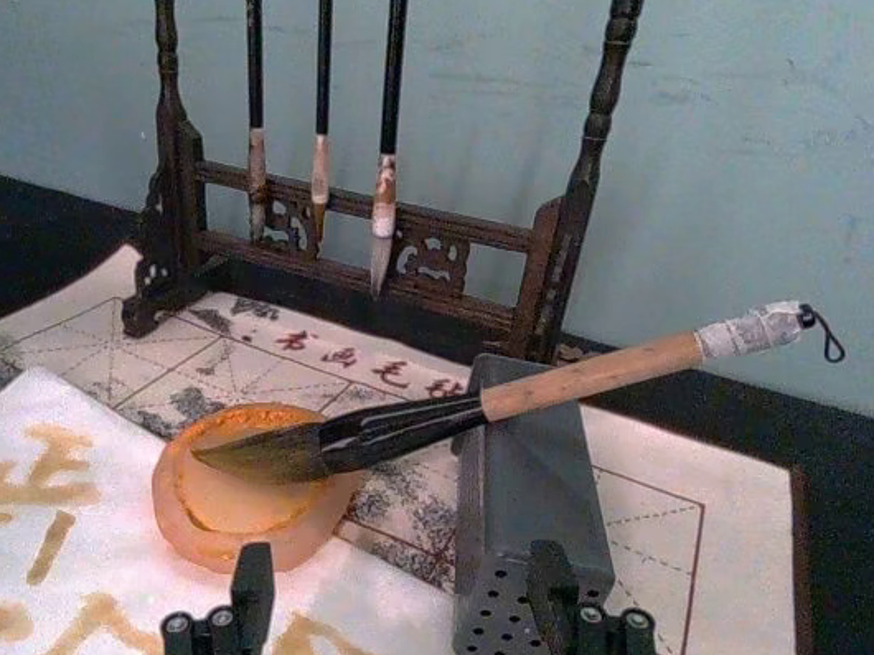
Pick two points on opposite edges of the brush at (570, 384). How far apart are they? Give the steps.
True size ≈ 24.0 cm
Edges: (228, 471), (821, 321)
Size in pixels = √((821 − 228)² + (471 − 321)²) = 612 px
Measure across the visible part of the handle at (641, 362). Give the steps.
True size ≈ 11.2 cm
Edges: (484, 408), (801, 317)
Size in pixels = √((801 − 484)² + (408 − 317)²) = 330 px
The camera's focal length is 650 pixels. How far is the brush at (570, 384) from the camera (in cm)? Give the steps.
Distance from the camera = focal length × true size ÷ size in pixels = 650 × 24.0 ÷ 612 = 25.5 cm
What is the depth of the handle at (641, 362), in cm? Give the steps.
Distance from the camera = focal length × true size ÷ size in pixels = 650 × 11.2 ÷ 330 = 22.1 cm
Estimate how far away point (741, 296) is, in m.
0.410
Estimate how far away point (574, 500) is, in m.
0.231
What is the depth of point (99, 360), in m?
0.406
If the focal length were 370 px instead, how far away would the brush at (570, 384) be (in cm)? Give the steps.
Distance from the camera = focal length × true size ÷ size in pixels = 370 × 24.0 ÷ 612 = 14.5 cm
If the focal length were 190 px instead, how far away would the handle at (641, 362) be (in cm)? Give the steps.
Distance from the camera = focal length × true size ÷ size in pixels = 190 × 11.2 ÷ 330 = 6.4 cm
